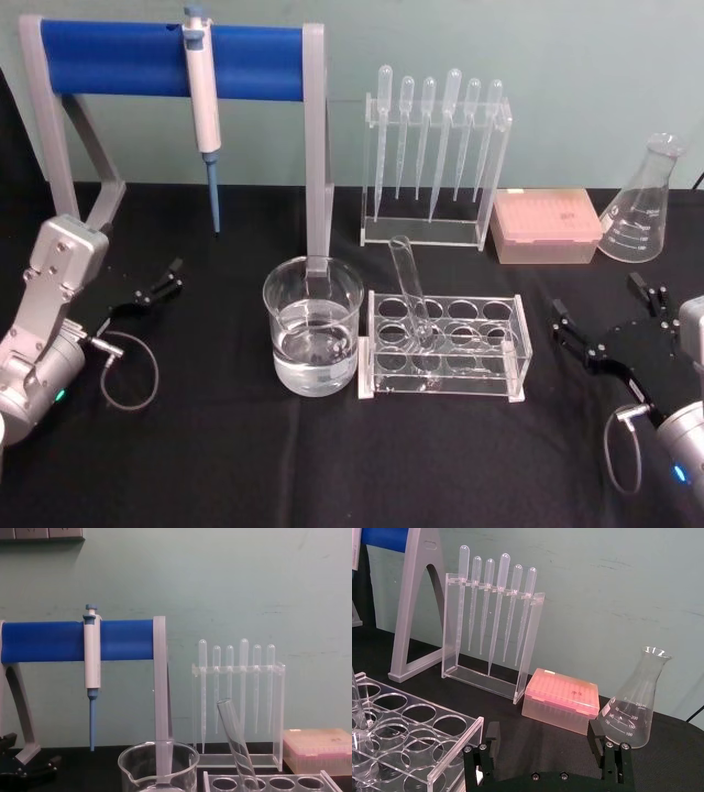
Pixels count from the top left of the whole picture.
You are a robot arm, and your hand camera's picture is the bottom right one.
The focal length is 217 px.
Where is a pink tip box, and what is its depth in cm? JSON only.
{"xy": [561, 699], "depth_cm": 32.7}
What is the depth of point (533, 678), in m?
0.365
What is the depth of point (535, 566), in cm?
68.9
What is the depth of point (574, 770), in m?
0.281
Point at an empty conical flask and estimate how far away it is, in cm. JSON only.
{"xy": [632, 709], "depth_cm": 31.9}
